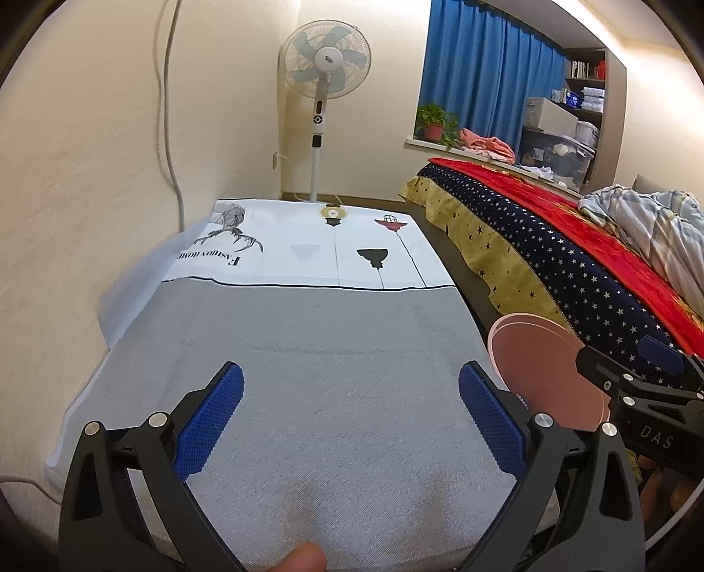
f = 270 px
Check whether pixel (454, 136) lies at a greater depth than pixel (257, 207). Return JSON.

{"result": true}

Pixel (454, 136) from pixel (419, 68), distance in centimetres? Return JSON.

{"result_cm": 67.3}

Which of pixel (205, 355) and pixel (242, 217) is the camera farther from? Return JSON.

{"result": "pixel (242, 217)"}

